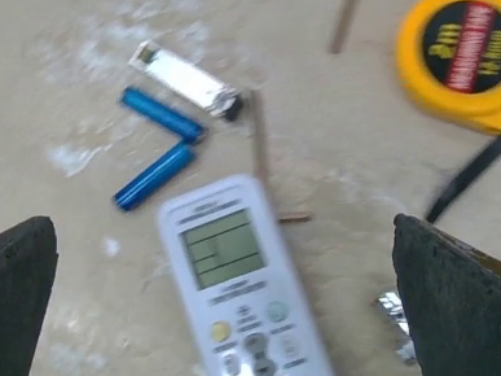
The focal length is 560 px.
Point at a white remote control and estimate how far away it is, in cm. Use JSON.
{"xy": [254, 327], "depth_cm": 22.9}
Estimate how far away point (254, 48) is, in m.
0.265
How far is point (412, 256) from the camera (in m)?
0.132
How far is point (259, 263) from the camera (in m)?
0.232
